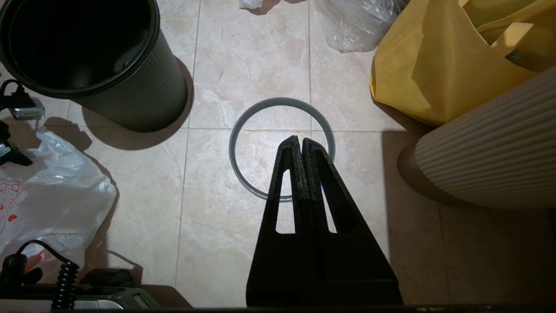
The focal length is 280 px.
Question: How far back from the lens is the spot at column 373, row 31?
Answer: 0.688 meters

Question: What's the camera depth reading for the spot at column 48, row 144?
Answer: 0.560 meters

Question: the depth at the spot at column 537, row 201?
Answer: 0.412 meters

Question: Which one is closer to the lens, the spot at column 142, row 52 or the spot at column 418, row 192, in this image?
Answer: The spot at column 142, row 52

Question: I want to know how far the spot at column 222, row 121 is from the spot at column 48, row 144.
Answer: 0.357 meters

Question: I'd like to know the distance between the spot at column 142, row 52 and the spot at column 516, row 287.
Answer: 0.908 meters

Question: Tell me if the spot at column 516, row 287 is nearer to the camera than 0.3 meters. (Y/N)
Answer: N

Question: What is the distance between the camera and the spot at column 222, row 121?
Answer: 0.687 meters

